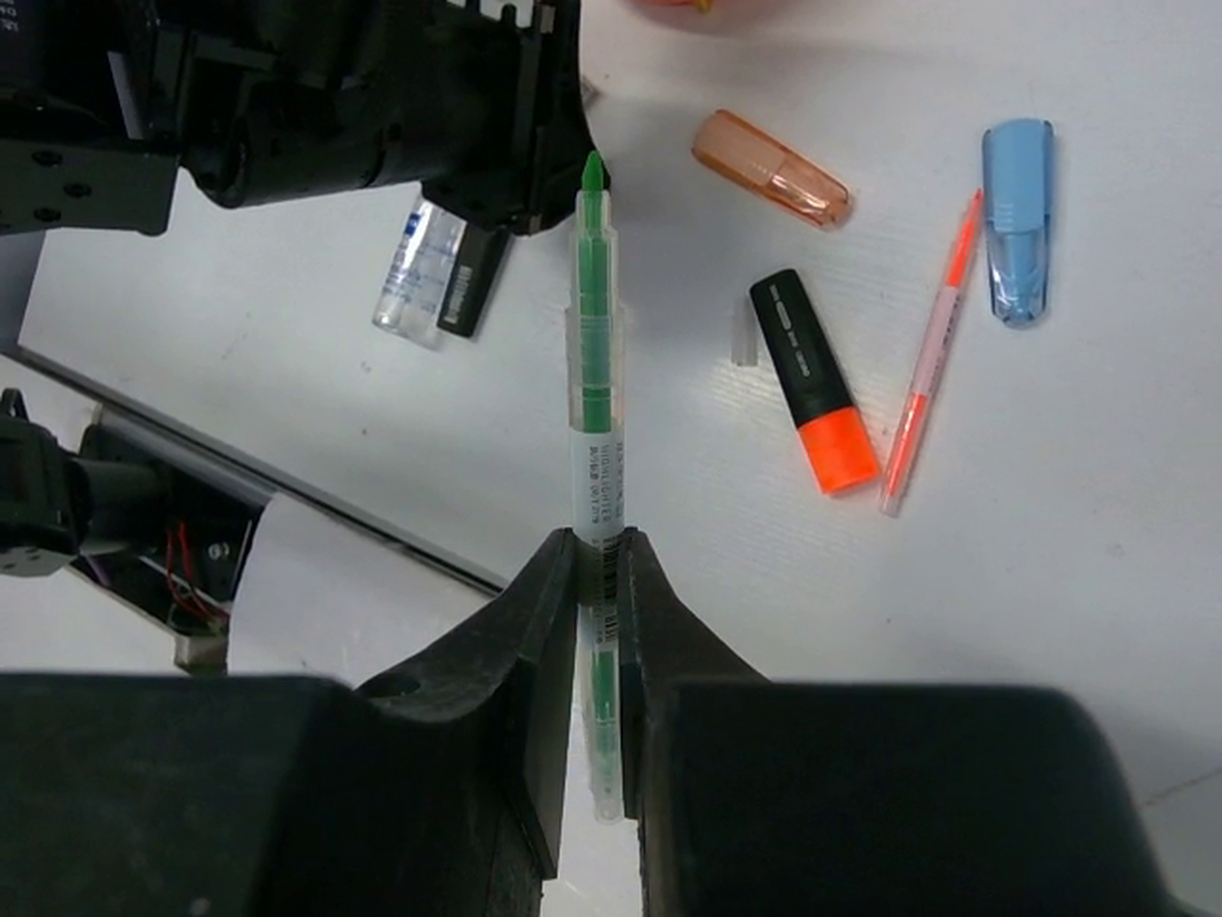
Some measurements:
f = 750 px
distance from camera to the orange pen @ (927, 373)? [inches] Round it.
Around 13 in.
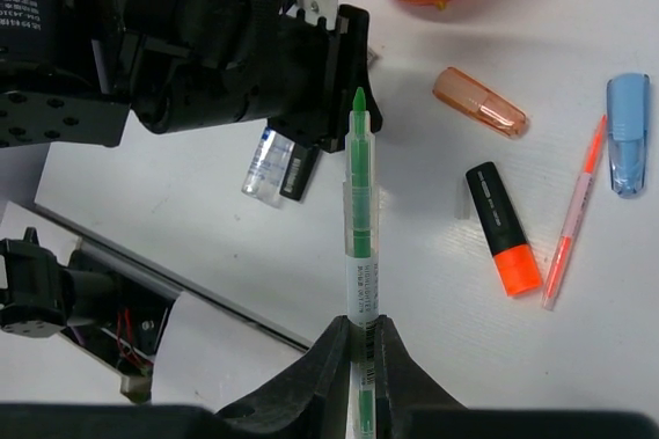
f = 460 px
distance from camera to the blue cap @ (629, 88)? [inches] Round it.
Around 12 in.
